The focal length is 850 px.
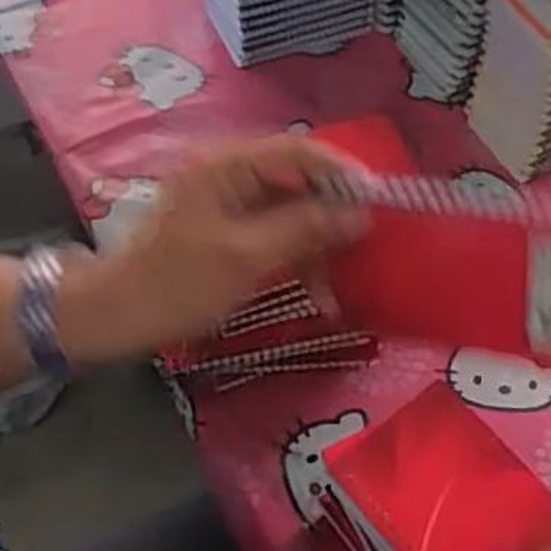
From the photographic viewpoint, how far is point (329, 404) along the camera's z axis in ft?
1.934

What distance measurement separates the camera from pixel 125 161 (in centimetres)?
70.4

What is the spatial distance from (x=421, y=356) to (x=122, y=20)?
0.424 m

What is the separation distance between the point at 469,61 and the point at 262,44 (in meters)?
0.182

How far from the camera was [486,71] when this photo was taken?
0.705 meters

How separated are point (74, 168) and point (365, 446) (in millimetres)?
378

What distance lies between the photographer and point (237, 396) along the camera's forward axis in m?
0.587

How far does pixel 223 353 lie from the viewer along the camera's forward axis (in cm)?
54.4

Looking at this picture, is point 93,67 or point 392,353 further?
point 93,67

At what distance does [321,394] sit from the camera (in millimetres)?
593

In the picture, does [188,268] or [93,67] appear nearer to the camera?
[188,268]

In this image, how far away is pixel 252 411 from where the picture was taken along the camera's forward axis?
0.583 meters

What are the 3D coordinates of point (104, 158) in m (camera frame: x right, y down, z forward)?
(-0.136, -0.095, 0.708)

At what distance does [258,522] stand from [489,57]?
413 mm

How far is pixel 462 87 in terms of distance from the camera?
734 mm

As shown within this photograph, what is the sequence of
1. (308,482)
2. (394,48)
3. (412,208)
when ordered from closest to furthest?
(412,208), (308,482), (394,48)

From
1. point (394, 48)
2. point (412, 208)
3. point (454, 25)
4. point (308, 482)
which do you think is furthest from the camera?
point (394, 48)

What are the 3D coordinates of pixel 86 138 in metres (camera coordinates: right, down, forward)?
(-0.155, -0.114, 0.728)

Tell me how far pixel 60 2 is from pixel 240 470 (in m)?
0.482

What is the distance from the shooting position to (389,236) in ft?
1.218

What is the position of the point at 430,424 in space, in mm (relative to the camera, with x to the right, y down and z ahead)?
(81, 78, 442)

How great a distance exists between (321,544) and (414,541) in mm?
136
